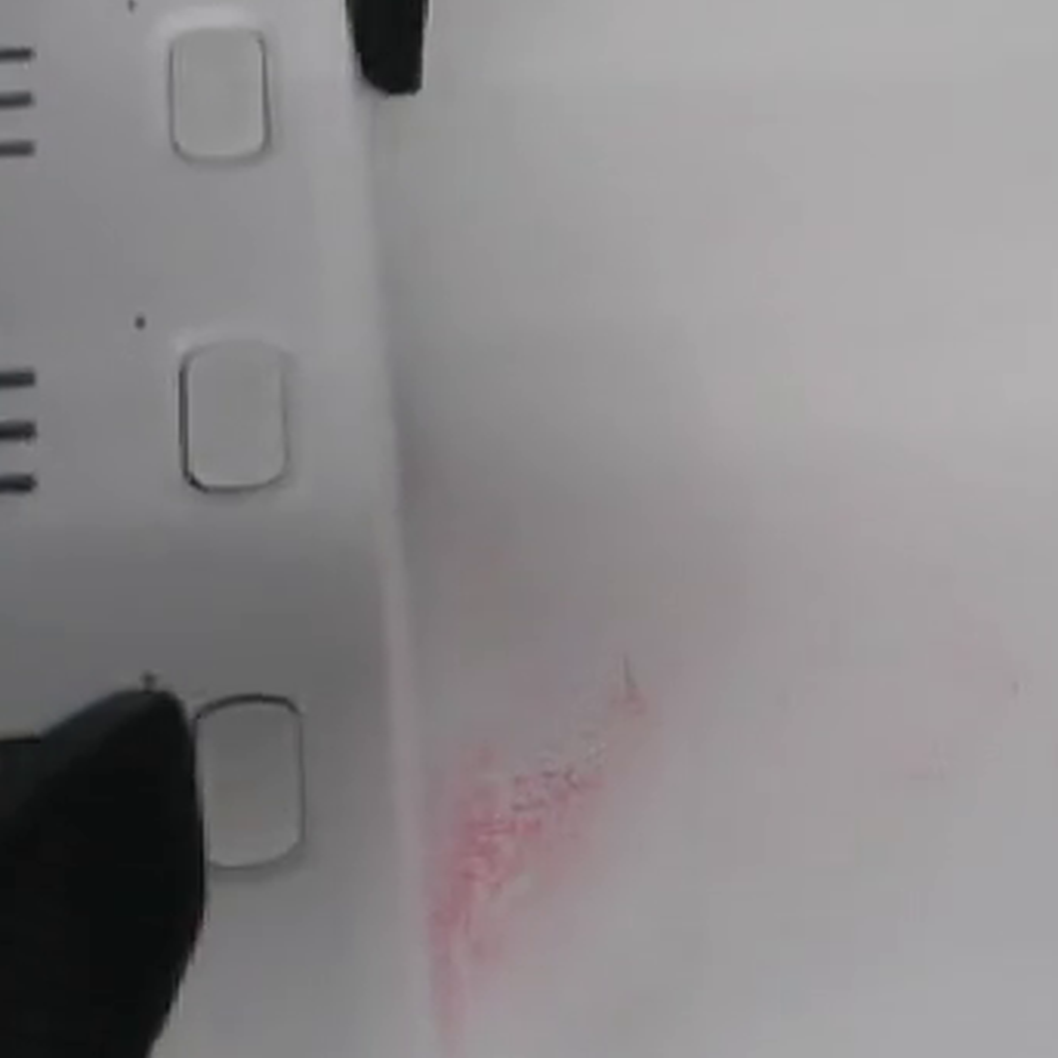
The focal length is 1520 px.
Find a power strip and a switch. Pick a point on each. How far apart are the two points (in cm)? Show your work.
Power strip: at (60, 396), depth ~ 17.3 cm
Switch: at (251, 738), depth ~ 16.7 cm
Gap in the image plane ~ 4.4 cm
Depth gap = 17.3 - 16.7 = 0.6 cm
Distance = sqrt(gap in the image plane**2 + depth gap**2) = sqrt(4.4**2 + 0.6**2) = 4.4 cm
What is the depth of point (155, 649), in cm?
16.8
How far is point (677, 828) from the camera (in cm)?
19.9
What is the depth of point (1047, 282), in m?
0.22
